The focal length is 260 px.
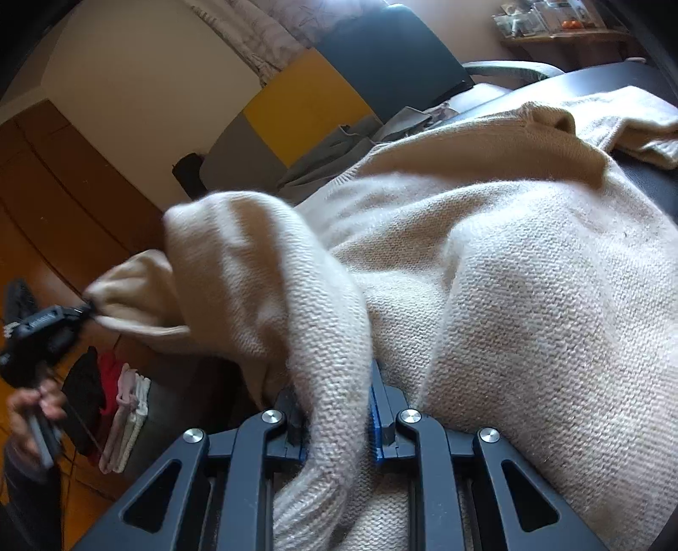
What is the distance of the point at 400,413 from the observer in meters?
0.079

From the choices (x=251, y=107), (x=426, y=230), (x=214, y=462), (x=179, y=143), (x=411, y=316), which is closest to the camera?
(x=214, y=462)

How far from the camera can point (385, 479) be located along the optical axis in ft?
0.240

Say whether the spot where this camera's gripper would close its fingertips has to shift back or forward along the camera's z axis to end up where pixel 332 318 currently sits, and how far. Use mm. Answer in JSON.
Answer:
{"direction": "back", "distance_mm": 37}

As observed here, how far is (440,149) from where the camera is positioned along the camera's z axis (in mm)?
168

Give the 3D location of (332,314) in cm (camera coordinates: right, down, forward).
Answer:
(-0.2, 0.7, 9.3)

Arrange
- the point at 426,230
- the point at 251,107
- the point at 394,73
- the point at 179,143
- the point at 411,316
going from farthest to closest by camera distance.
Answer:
the point at 179,143 → the point at 251,107 → the point at 394,73 → the point at 426,230 → the point at 411,316

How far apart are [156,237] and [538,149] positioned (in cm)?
161.0

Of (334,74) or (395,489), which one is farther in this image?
(334,74)

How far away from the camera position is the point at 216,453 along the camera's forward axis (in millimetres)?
63

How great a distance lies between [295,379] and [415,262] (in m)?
0.094

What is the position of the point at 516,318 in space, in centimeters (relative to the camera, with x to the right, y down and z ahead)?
(5.8, 0.8, 7.0)

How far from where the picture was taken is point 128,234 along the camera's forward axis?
41.48 inches

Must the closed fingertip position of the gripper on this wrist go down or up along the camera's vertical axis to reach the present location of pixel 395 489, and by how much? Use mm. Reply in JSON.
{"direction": "down", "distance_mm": 29}

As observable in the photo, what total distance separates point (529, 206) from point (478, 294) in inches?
1.89

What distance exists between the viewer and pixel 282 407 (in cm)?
8.6

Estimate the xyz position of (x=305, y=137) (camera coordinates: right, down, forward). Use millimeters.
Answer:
(-111, -542, 775)

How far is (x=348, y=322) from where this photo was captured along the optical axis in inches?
3.73

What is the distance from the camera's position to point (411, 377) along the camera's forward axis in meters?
0.098

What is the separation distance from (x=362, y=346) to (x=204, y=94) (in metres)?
1.369

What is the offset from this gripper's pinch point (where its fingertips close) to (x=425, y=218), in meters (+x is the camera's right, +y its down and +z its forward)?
(0.050, -0.082, 0.013)

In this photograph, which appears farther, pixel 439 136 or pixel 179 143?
pixel 179 143

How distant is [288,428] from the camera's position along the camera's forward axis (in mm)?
77

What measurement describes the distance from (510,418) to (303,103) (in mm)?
962

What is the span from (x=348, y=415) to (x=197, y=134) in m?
1.419

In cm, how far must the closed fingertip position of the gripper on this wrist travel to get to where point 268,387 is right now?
4.1

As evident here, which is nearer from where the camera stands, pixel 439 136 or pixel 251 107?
pixel 439 136
